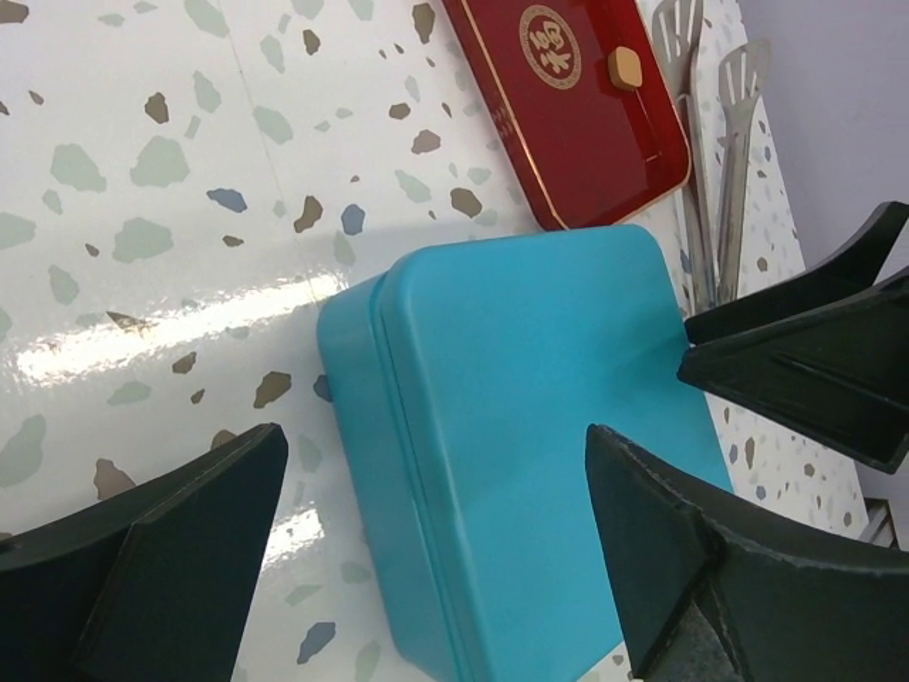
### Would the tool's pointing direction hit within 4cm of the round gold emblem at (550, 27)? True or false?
False

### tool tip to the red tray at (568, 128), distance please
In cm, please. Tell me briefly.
Around 28cm to the red tray at (568, 128).

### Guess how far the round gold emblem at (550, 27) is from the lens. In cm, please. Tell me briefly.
The camera is 36cm from the round gold emblem at (550, 27).

